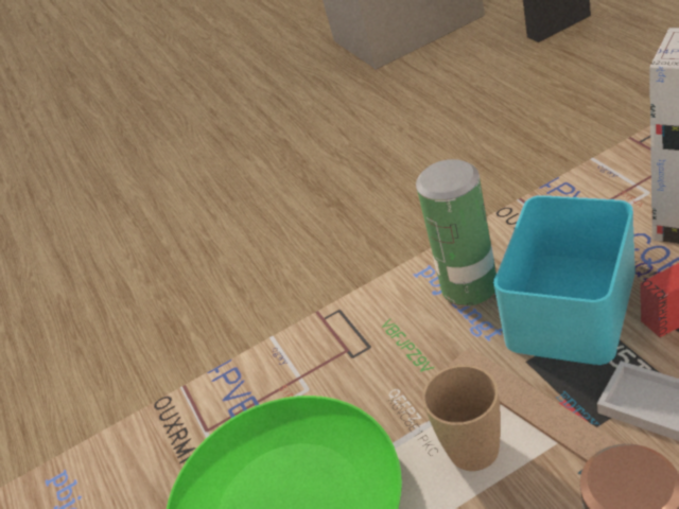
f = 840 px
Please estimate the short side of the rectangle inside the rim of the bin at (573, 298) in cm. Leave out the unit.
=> 8.8
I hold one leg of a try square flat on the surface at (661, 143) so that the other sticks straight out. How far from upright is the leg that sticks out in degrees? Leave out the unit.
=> 90
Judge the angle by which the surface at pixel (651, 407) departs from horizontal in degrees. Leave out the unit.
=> 0
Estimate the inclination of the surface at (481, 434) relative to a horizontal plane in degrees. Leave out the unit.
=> 86
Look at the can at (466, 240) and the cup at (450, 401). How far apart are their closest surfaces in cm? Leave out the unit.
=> 12.4
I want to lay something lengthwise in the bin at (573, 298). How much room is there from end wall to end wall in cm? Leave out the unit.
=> 11.8
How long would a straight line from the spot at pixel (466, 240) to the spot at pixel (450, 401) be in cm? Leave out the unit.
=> 14.3
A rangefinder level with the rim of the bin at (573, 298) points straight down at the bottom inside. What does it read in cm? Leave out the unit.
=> 7.1
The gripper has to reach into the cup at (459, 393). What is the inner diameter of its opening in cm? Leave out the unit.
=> 5.1
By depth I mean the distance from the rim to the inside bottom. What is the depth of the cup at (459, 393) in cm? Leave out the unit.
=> 6.7
